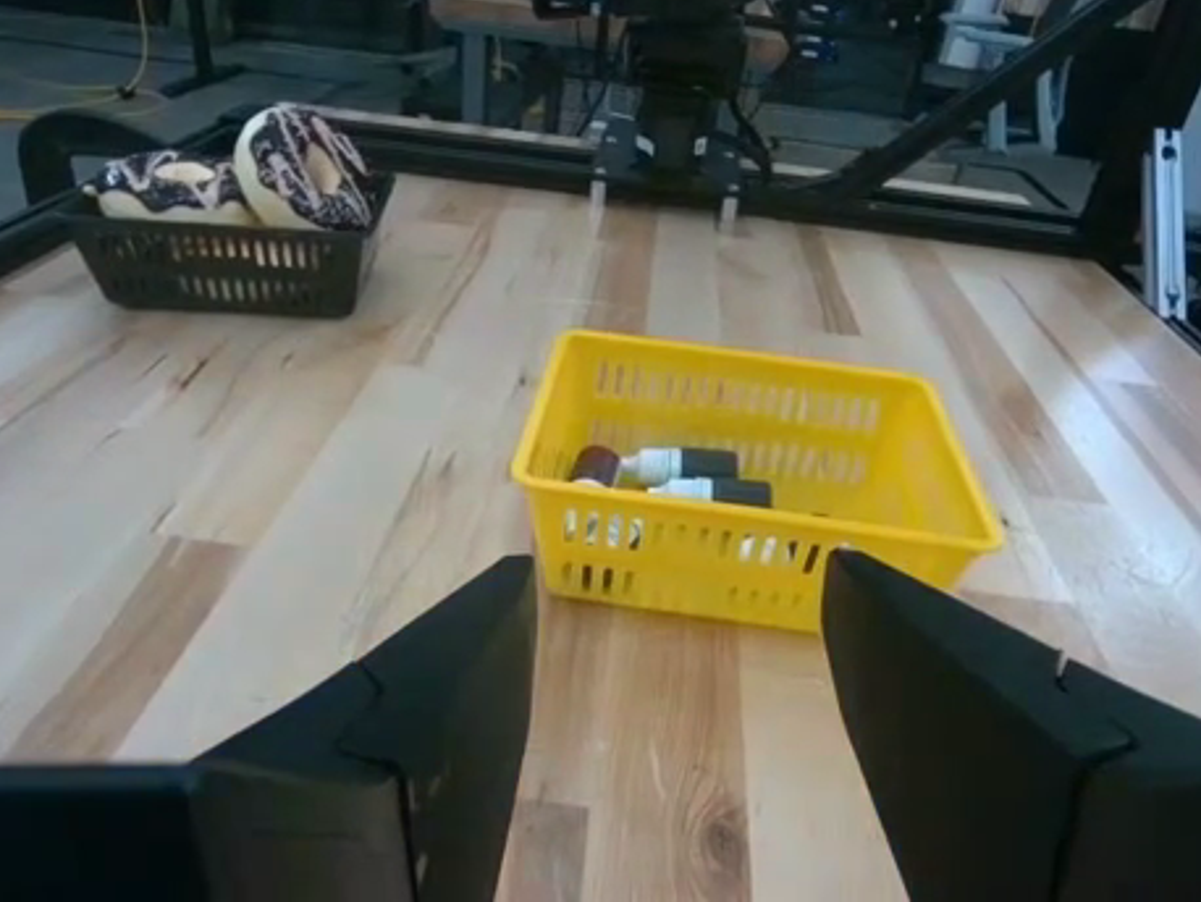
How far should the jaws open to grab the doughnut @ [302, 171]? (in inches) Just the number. 2.9
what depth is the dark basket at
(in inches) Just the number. 17.6
